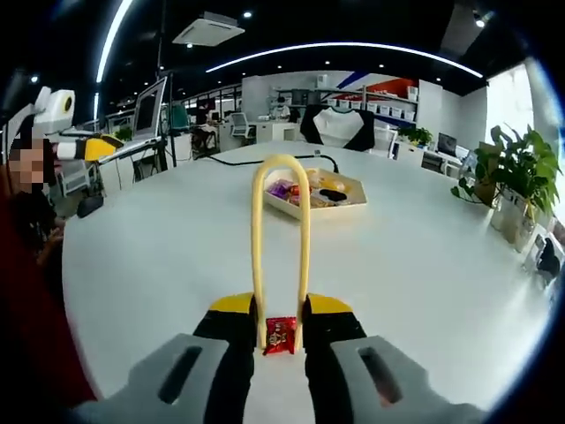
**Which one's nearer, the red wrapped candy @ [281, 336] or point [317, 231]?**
red wrapped candy @ [281, 336]

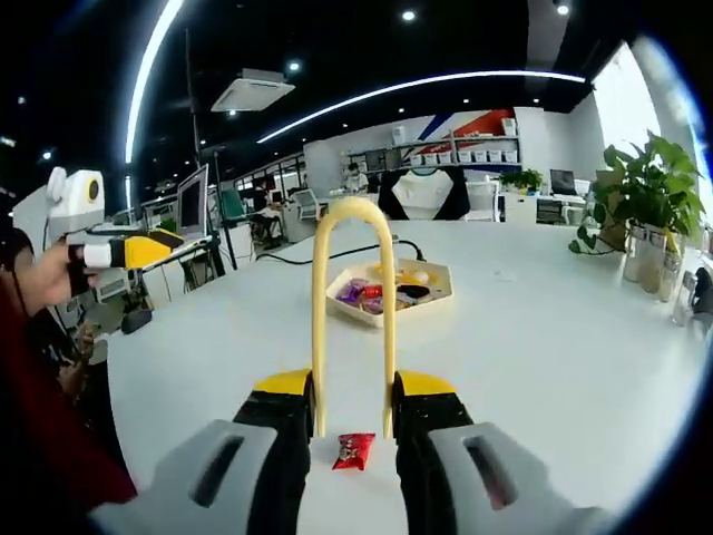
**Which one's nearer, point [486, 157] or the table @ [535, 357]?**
table @ [535, 357]

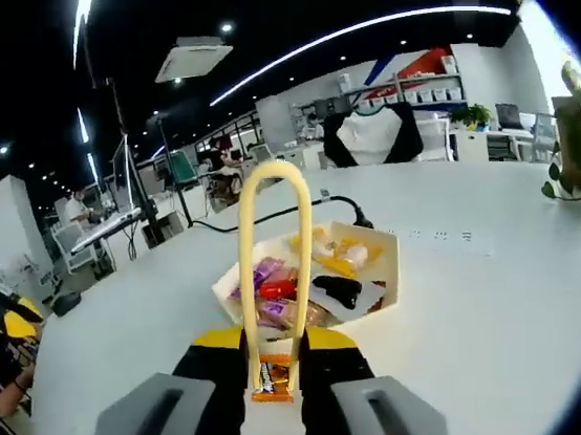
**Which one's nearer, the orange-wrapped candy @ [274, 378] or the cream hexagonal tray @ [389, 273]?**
orange-wrapped candy

